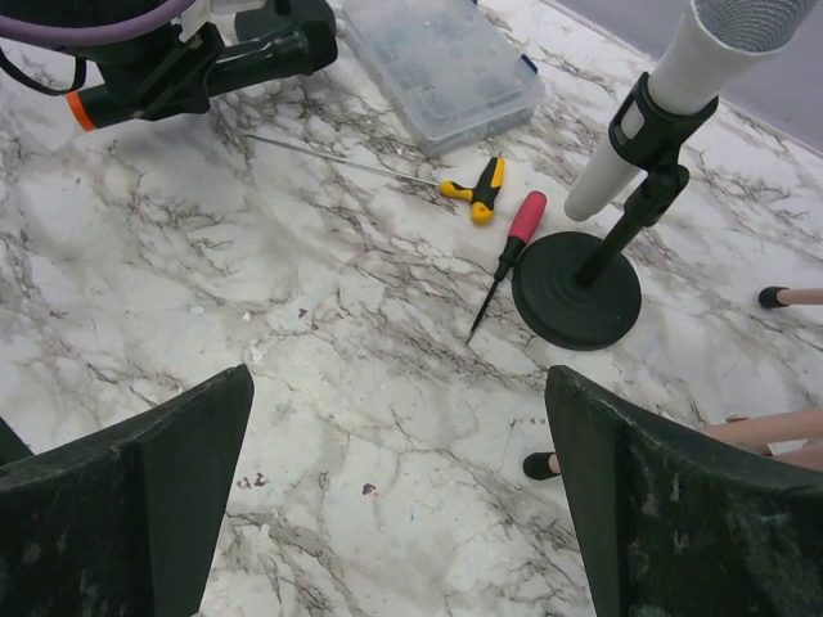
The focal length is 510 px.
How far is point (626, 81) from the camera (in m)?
0.568
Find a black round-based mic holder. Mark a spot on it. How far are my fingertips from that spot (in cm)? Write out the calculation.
Where the fingertips would meet: at (395, 378), depth ≈ 14.9 cm
Black round-based mic holder: at (579, 318), depth ≈ 41.8 cm
Forward = object depth - fingertip depth = 41.8 - 14.9 = 26.9 cm
Right of the fingertips ≈ 14.2 cm
Down from the fingertips ≈ -1.4 cm
Total distance = √(forward² + right² + down²) = √(26.9² + 14.2² + (-1.4)²) = 30.5 cm
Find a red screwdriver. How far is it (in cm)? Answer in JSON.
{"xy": [527, 219], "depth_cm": 45.4}
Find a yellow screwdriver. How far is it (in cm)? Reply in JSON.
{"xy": [481, 196], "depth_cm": 46.9}
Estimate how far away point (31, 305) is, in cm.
41.1
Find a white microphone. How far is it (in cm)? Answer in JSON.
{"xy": [724, 37], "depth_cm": 21.5}
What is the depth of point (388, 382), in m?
0.403
